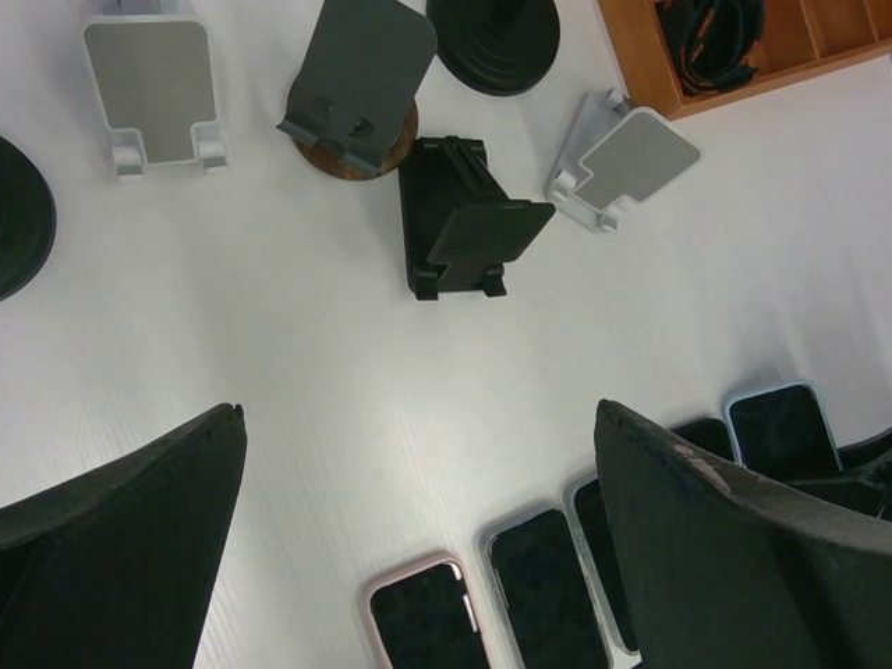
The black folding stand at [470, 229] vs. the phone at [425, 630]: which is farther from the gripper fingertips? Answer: The phone
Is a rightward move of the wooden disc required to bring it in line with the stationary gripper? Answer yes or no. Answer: Yes
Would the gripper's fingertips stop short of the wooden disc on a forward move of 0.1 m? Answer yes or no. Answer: Yes
